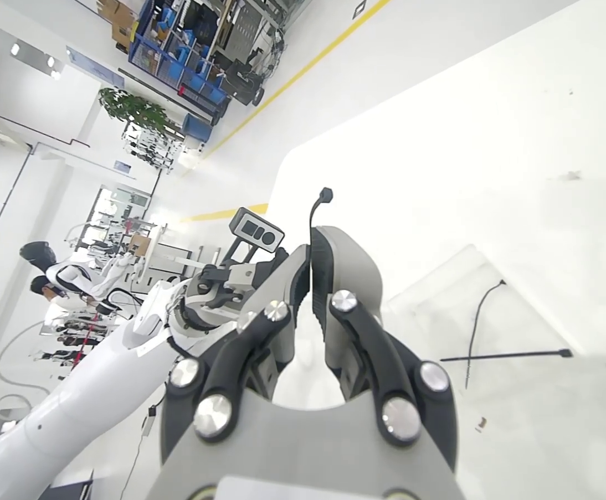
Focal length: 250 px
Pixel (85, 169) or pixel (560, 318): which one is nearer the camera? Pixel (560, 318)
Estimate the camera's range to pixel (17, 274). 13.2 feet
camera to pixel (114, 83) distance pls 14.0 feet
